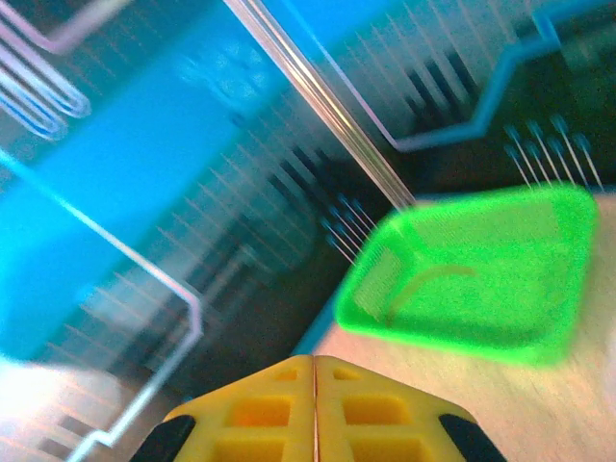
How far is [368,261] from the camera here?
71.1cm

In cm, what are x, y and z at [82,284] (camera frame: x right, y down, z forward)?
(-38.6, 8.4, 63.5)

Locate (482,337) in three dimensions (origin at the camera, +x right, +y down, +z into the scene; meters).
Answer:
(0.250, 0.148, 0.540)

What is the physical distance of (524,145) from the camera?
0.624 metres

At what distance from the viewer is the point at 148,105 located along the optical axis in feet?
2.208

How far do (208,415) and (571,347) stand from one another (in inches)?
20.79

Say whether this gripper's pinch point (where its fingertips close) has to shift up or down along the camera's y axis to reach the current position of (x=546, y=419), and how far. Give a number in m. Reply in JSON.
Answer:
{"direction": "down", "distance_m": 0.175}

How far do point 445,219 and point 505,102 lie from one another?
0.684 ft

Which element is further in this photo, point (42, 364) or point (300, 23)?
point (300, 23)

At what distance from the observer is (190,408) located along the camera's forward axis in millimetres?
66

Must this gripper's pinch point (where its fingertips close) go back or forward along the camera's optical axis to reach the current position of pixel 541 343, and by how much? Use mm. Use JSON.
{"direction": "forward", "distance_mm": 295}

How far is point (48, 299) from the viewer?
0.613 metres

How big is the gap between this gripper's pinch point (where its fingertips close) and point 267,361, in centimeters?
76.2

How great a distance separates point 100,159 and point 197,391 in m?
0.470

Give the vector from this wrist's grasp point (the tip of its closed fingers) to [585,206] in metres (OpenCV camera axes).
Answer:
(0.341, -0.070, 0.369)

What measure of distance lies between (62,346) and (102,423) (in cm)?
16.0

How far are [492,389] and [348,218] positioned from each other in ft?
1.630

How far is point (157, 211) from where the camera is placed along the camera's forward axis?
27.13 inches

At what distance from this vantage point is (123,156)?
65.7 centimetres

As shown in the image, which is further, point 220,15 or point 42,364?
point 220,15

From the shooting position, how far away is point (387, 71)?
685mm

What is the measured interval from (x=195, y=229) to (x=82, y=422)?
38.6 cm

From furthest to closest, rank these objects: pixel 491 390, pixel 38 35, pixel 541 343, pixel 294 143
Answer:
pixel 294 143, pixel 38 35, pixel 491 390, pixel 541 343

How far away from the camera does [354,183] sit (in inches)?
35.45

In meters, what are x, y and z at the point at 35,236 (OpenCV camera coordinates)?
(-0.441, 0.002, 0.600)

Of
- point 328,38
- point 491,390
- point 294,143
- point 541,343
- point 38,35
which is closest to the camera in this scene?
point 541,343

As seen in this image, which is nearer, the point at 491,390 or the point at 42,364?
the point at 491,390
